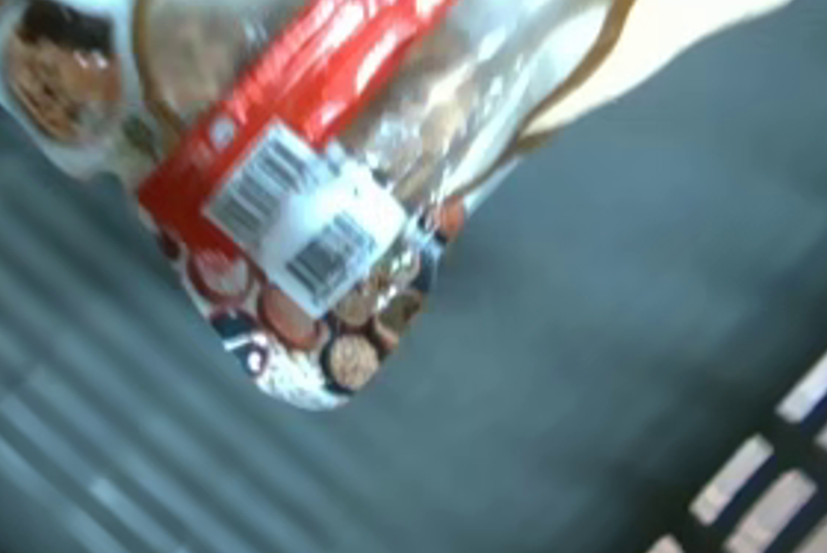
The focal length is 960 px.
[INFO] gripper opening for the white barcode label at (305, 208): 4 cm
